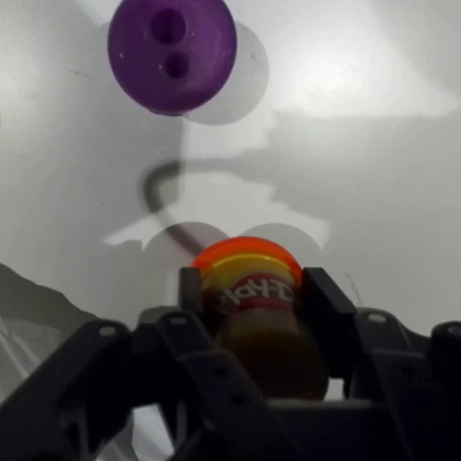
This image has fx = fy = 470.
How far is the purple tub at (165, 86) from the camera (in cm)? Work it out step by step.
Real size: about 4.5 cm
Edge pixels: (109, 58), (235, 58)
Size in pixels = 235 - 109 = 126 px
Depth = focal length * real size / size in pixels = 470 * 4.5 / 126 = 16.8 cm
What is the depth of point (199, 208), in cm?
23.4
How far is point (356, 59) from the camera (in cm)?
21.6
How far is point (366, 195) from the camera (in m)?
0.23
